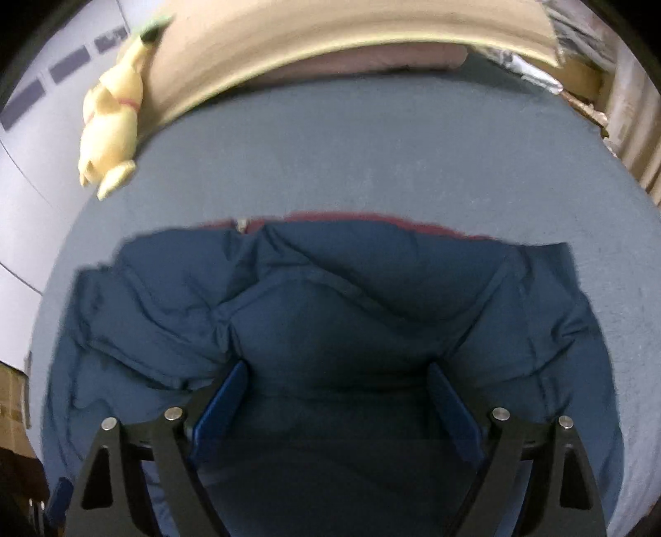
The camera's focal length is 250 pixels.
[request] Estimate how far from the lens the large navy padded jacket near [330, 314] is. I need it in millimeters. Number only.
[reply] 119
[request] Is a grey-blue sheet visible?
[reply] Yes.
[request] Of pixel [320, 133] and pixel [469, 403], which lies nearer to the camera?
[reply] pixel [469, 403]
